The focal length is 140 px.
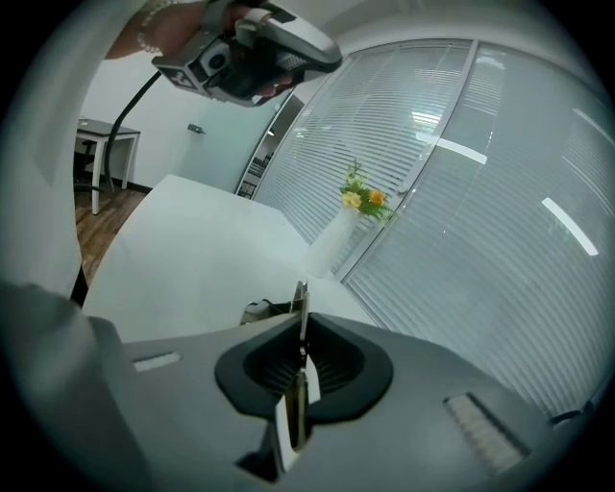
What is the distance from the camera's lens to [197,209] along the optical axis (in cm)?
41.1

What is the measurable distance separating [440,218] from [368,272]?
0.938ft

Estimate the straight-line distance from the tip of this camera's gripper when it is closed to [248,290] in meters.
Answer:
0.226

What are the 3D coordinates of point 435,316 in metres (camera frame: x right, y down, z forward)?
(0.356, 0.207, 0.303)

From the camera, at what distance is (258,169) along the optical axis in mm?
2151

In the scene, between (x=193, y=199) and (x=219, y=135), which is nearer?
(x=193, y=199)

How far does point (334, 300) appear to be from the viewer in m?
0.423

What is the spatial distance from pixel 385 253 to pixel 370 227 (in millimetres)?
107

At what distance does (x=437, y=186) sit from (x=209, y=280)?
65.6cm

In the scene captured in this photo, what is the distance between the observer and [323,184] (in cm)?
69.3

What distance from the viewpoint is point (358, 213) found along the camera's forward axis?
39.7cm

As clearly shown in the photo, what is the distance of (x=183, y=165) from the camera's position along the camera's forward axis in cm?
134.1

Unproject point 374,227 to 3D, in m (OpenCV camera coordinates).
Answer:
(0.222, -0.053, 0.465)

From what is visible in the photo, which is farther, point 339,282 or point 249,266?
point 339,282

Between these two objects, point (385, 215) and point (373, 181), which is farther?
point (373, 181)

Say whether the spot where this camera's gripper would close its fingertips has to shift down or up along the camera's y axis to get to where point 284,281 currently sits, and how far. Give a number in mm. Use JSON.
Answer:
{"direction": "down", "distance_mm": 50}

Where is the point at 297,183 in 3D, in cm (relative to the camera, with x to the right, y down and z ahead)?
(-6.8, -36.4, 84.2)

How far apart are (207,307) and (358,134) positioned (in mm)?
855

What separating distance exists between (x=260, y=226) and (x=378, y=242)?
45.2cm

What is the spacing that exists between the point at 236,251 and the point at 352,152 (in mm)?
642

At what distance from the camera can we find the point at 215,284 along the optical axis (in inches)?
9.97

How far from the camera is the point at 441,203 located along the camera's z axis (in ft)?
1.104

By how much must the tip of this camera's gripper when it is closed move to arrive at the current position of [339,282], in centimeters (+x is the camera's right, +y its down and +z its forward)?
(12.5, 9.6, 42.9)

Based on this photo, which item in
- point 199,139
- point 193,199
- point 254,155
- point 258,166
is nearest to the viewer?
point 193,199

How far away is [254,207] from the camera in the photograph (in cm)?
71.5

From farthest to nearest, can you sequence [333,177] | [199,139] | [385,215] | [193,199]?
1. [199,139]
2. [333,177]
3. [193,199]
4. [385,215]

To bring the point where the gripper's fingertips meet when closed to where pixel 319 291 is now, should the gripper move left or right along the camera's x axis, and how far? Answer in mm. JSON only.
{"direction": "right", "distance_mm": 40}
